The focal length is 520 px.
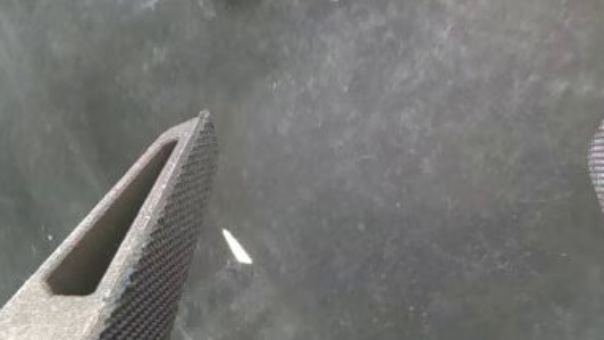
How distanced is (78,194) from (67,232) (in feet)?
0.07

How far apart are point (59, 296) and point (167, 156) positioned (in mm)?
43

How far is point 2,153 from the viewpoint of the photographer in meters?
0.33

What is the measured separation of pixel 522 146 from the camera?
0.749 ft

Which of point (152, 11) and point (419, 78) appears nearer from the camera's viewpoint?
point (419, 78)

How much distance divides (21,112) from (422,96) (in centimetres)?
24.5

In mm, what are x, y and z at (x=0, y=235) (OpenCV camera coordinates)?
(-167, 37, 310)

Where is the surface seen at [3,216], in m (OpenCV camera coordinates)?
(-0.167, 0.026, 0.313)

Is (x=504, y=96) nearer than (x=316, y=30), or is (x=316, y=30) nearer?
(x=504, y=96)

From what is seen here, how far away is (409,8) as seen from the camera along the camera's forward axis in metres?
0.27

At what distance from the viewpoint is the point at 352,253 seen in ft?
0.79

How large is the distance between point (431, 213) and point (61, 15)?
0.27 m

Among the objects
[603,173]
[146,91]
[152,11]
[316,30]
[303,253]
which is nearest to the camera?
[603,173]

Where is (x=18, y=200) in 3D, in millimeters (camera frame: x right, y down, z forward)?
(-160, 17, 314)

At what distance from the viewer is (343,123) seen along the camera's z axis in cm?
26.3

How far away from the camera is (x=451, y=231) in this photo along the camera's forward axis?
228 mm

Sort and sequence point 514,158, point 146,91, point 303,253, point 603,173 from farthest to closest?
1. point 146,91
2. point 303,253
3. point 514,158
4. point 603,173

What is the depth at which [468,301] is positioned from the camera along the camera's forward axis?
21.6 cm

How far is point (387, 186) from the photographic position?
0.803 feet

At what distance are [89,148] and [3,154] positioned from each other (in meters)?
0.06

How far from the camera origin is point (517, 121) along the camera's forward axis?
0.763 feet

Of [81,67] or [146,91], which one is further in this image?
[81,67]

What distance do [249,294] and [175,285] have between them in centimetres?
14.4
